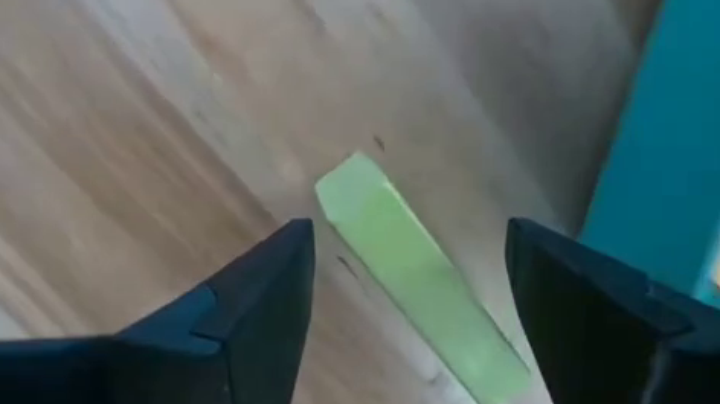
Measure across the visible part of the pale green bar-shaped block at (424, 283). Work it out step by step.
True span ≈ 1.5 cm
Endpoints: (396, 305), (452, 262)
Apparent span = √((452 − 396)² + (305 − 262)²) = 71 px
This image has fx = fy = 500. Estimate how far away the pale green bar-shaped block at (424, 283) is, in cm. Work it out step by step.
Distance = focal length × true span ÷ apparent span = 500 × 1.5 ÷ 71 = 10.6 cm
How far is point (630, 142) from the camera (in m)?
0.126
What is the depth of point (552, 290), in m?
0.084
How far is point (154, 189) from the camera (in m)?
0.121
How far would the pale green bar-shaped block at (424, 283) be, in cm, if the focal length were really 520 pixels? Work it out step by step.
Distance = focal length × true span ÷ apparent span = 520 × 1.5 ÷ 71 = 11.0 cm
